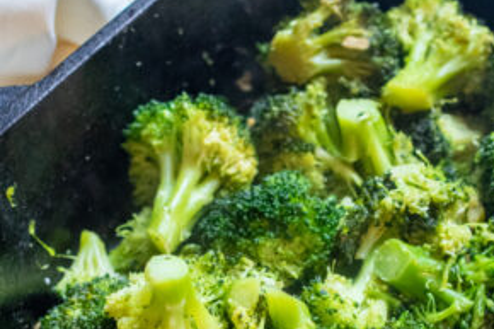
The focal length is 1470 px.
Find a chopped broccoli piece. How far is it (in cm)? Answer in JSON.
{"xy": [186, 161], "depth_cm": 49.4}
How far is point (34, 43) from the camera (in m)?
0.507
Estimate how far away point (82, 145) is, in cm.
48.5
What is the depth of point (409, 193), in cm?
46.2
